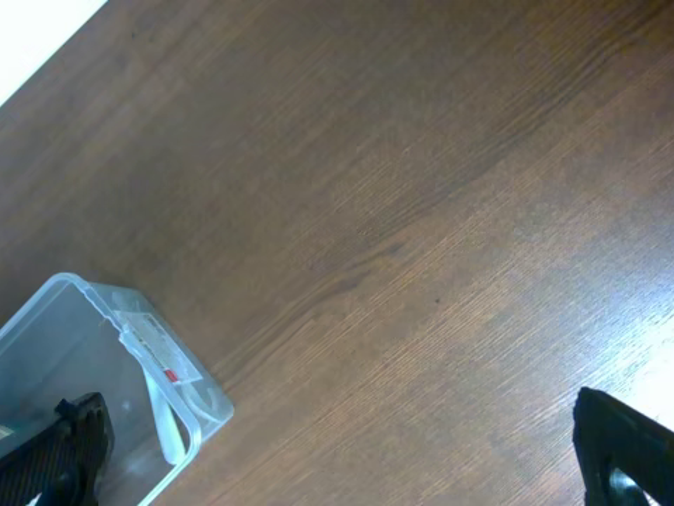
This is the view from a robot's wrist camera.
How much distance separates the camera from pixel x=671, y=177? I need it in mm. 381
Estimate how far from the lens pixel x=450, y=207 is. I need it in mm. 411
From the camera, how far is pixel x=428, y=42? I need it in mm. 430
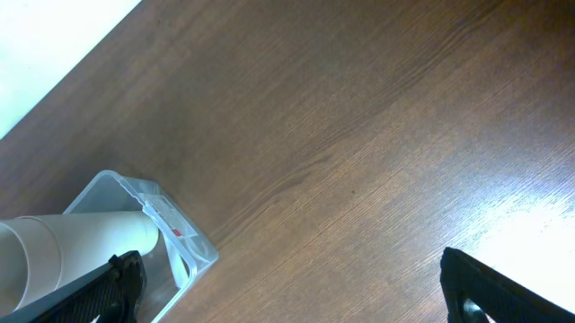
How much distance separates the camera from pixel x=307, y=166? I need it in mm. 418
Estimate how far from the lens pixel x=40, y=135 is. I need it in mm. 515
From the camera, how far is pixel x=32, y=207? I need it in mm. 502
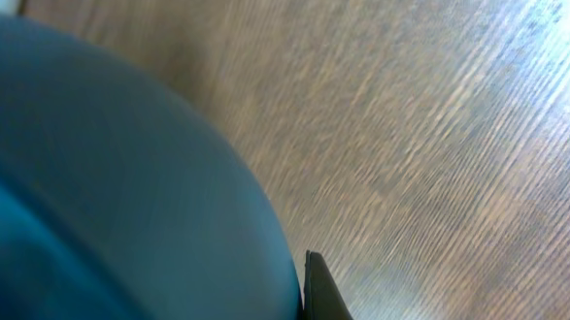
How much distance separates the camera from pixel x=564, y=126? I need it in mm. 130
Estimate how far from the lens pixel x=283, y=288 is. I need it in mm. 69
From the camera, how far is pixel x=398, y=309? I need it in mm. 177
